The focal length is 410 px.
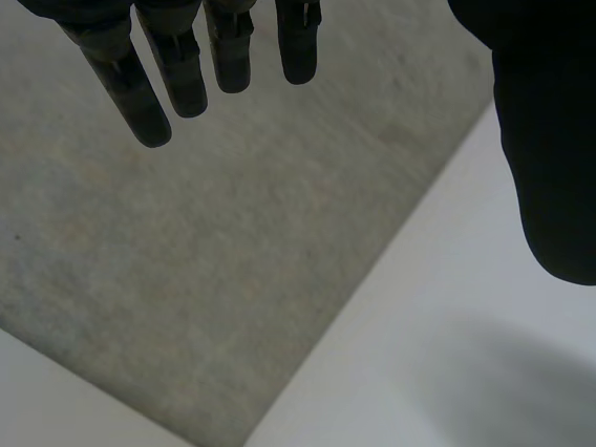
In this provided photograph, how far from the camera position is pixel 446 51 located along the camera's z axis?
671 mm

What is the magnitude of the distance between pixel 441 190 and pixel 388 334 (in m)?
0.26

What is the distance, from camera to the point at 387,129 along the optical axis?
0.67 metres

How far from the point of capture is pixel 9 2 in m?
0.59

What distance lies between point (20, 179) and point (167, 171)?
208mm

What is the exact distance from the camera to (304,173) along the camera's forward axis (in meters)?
0.66

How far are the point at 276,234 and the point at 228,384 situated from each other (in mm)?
255

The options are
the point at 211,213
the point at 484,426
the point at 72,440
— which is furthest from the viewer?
the point at 211,213

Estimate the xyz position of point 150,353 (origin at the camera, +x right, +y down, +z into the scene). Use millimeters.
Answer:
(-230, 203, 644)

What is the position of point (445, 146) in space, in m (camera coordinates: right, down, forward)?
(0.245, -0.128, 0.679)

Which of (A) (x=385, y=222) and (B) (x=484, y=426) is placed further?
(A) (x=385, y=222)

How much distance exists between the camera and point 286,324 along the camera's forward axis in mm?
665

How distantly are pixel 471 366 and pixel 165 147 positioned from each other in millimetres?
511

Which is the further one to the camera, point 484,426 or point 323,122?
point 323,122

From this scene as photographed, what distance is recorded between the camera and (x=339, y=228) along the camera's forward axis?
66.6 cm

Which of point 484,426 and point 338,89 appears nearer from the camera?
point 484,426

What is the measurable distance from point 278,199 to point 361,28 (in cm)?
30.1

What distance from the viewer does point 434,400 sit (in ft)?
1.11

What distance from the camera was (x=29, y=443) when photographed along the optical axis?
458 mm

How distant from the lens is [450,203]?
0.57 m

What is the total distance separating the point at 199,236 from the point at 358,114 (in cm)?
31.6

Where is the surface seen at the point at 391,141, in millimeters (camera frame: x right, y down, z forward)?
(153, -134, 669)

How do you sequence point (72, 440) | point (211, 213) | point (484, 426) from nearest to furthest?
point (484, 426), point (72, 440), point (211, 213)
